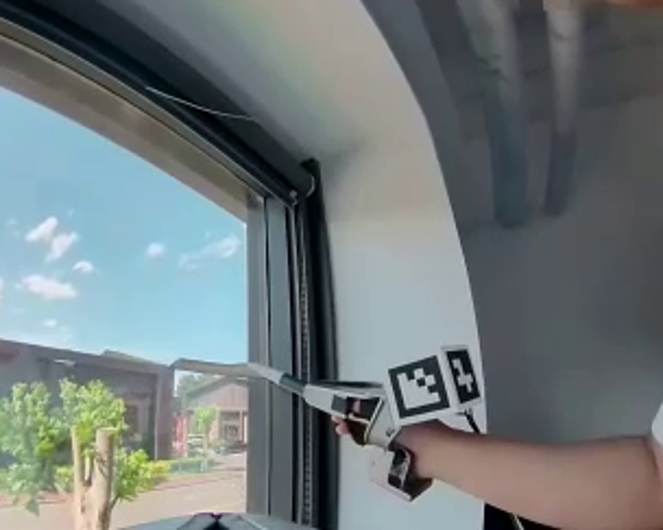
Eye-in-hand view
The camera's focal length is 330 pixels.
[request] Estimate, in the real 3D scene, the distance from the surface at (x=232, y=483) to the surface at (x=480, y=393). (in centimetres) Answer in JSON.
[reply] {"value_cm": 45.7}
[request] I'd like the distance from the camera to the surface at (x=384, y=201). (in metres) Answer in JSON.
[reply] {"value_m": 0.725}
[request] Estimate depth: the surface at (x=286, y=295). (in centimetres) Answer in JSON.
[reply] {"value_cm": 66.9}
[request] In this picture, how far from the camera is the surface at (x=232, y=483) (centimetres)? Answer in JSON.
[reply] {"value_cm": 50.4}
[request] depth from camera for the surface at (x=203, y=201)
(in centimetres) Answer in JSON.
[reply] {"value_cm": 59.4}
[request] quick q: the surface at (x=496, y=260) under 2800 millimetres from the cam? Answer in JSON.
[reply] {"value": true}
